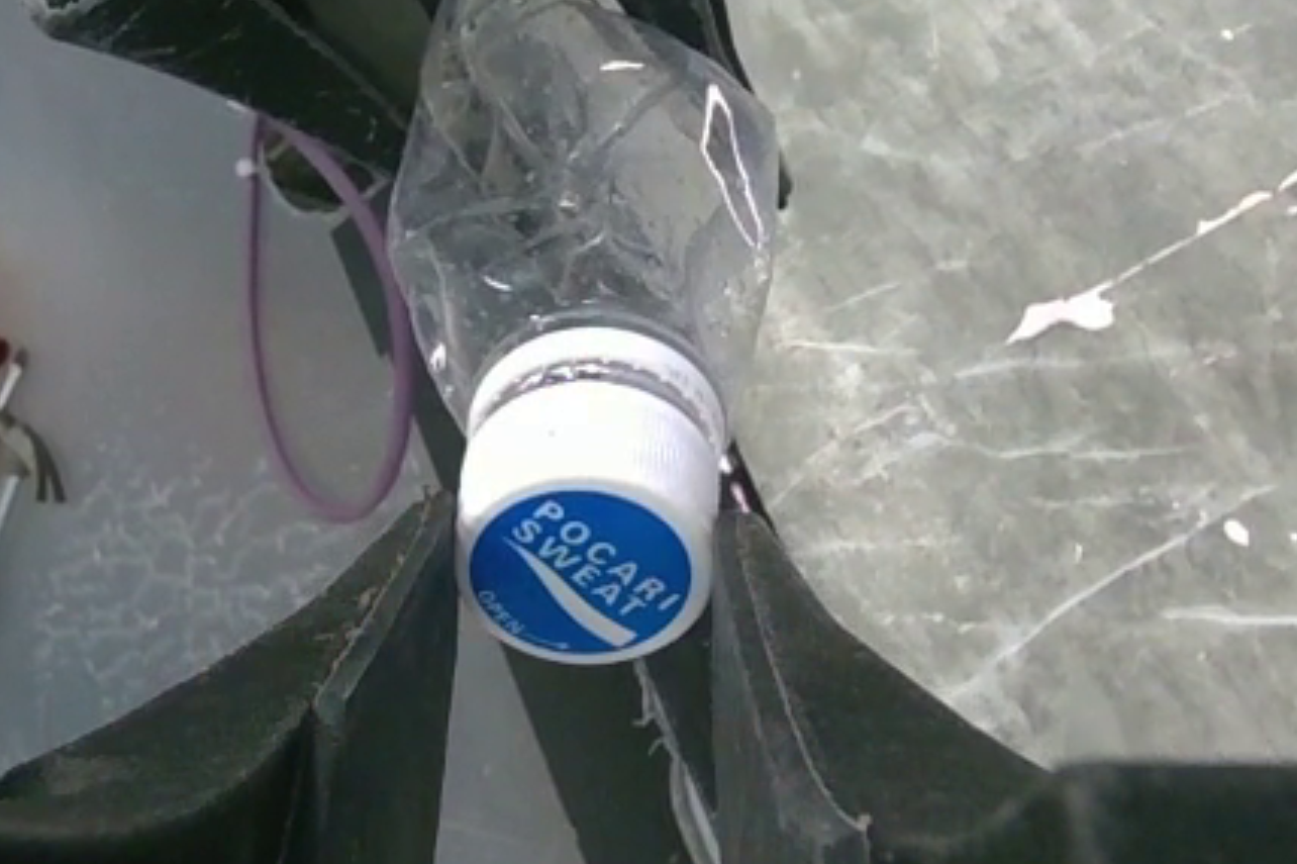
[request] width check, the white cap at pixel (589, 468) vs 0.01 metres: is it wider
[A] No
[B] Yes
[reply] B
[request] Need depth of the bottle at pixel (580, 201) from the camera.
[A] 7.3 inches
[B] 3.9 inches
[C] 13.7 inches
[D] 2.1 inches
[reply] A
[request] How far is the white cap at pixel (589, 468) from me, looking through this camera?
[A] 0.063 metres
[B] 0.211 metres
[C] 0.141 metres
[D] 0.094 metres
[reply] C
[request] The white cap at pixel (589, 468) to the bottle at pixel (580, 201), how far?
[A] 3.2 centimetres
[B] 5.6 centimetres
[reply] B
